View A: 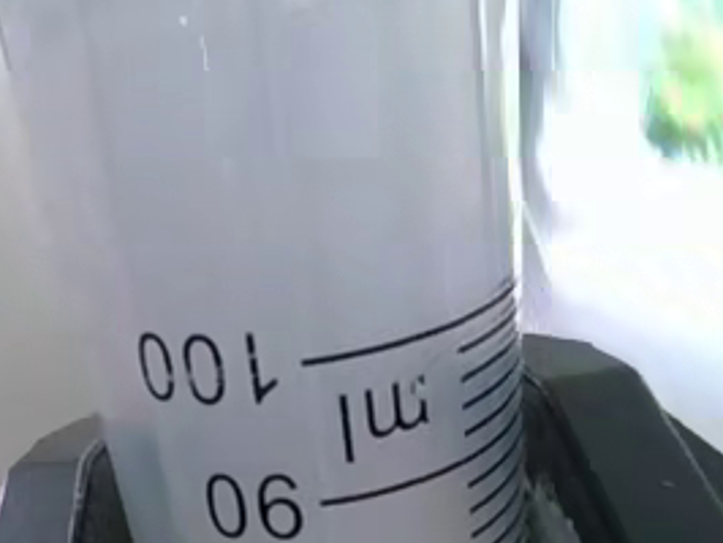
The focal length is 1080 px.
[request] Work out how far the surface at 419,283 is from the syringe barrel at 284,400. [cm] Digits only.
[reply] 1.2
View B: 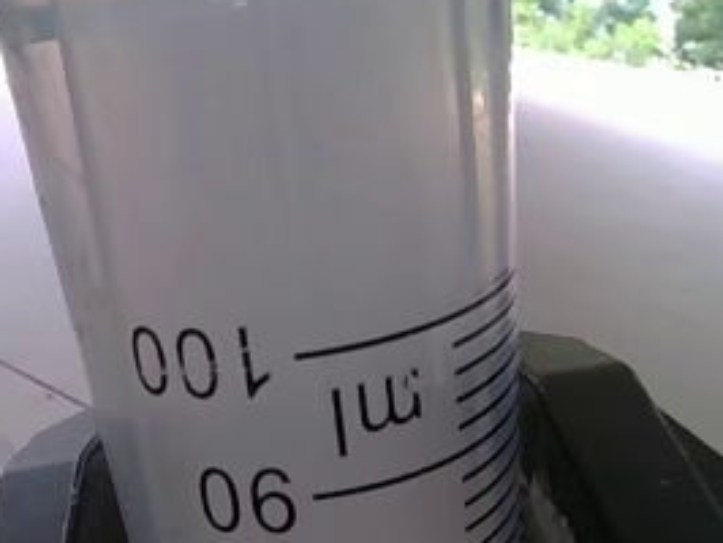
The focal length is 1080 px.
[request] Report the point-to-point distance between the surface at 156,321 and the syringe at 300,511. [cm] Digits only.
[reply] 1.7
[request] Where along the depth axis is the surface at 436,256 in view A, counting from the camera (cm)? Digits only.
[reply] 7.4
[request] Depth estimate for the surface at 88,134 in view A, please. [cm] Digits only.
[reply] 7.0
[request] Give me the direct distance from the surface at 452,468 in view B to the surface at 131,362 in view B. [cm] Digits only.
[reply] 2.4
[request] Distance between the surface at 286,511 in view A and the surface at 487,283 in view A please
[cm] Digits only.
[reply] 2.1
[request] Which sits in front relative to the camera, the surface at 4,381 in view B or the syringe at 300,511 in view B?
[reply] syringe at 300,511 in view B
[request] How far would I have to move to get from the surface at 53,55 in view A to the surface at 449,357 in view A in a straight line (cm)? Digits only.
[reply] 3.3
